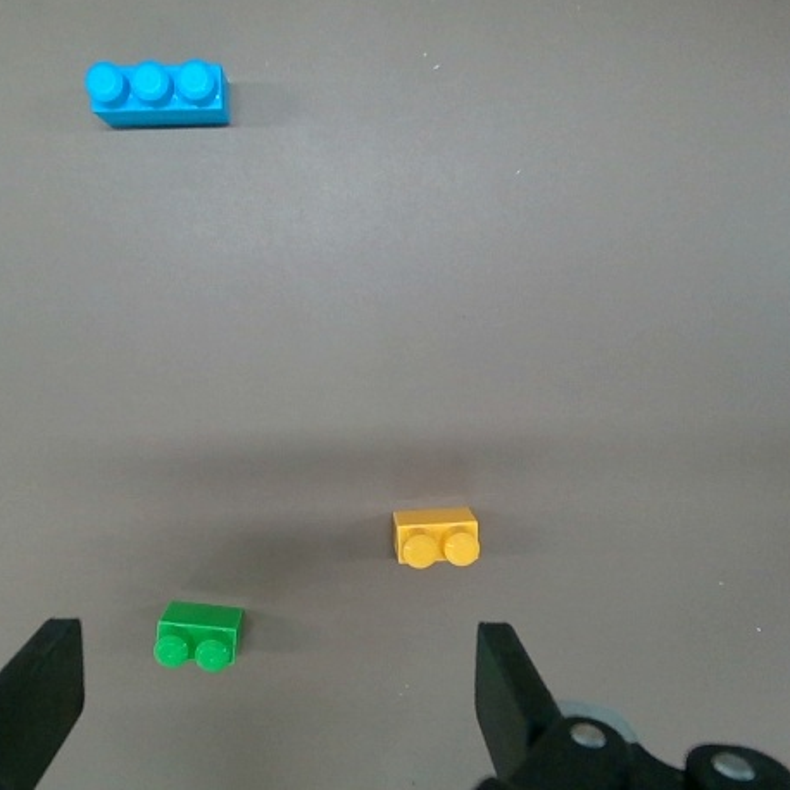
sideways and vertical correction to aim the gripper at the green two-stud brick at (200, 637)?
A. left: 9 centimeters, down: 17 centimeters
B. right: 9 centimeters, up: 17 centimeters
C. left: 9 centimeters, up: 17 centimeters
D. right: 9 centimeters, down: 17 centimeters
A. left: 9 centimeters, down: 17 centimeters
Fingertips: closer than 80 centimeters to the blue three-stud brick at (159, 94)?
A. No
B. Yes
B. Yes
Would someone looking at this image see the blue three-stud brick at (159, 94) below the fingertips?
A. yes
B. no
B. no
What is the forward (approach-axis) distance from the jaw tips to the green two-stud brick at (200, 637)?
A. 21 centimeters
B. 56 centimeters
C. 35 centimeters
C. 35 centimeters
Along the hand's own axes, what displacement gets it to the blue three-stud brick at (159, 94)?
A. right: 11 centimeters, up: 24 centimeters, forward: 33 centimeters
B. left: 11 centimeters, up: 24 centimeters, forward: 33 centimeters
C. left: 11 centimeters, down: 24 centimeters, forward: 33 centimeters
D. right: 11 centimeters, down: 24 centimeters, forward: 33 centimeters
B. left: 11 centimeters, up: 24 centimeters, forward: 33 centimeters
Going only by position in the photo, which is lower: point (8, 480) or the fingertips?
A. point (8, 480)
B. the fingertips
B. the fingertips
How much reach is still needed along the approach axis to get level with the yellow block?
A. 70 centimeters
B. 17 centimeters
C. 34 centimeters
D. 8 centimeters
C. 34 centimeters
